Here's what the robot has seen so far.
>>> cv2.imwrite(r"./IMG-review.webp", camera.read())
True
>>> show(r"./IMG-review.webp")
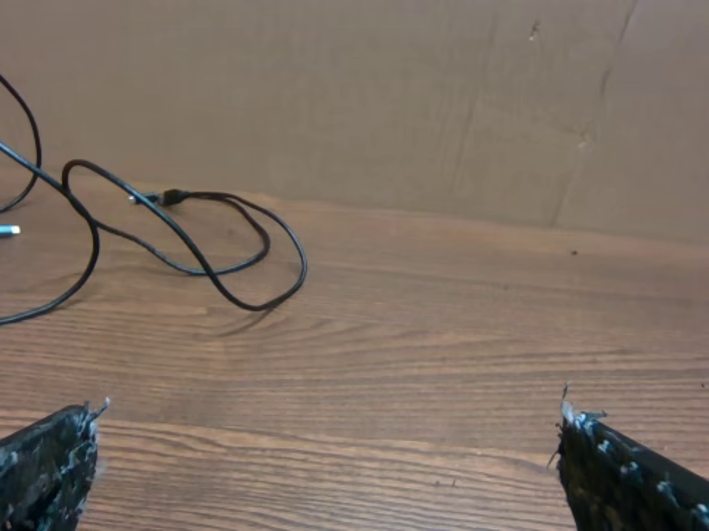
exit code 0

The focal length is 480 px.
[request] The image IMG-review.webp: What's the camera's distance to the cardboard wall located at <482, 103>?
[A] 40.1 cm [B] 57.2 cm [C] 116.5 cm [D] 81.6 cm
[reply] B
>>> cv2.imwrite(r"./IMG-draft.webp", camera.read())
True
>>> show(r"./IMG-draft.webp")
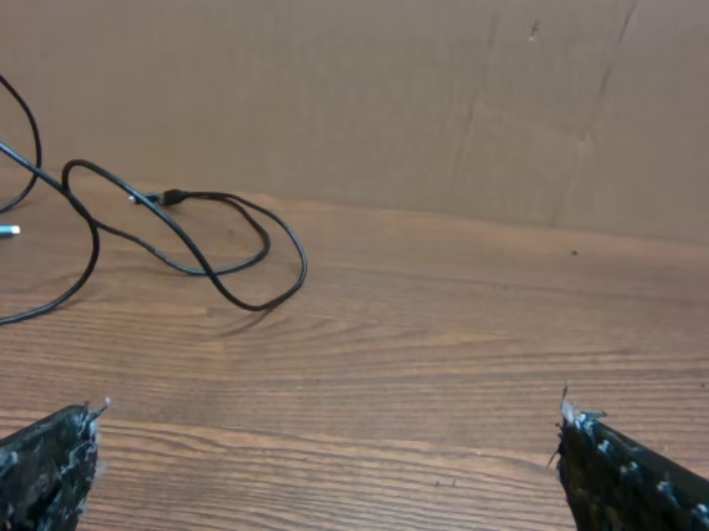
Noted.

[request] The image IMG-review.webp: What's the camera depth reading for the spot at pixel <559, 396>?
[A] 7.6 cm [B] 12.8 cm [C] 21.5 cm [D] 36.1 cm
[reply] D
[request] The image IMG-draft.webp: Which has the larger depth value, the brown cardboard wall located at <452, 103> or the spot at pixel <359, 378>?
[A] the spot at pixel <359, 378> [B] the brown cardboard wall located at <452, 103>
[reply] B
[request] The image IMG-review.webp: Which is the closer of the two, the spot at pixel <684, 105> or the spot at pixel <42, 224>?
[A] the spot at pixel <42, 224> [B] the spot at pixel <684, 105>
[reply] A
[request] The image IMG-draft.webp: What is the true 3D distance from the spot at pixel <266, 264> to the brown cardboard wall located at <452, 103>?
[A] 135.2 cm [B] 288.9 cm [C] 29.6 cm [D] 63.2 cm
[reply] C
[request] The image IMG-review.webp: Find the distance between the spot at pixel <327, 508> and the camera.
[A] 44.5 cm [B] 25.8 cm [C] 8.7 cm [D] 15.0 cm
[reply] B
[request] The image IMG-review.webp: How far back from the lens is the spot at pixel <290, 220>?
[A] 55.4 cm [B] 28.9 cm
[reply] A
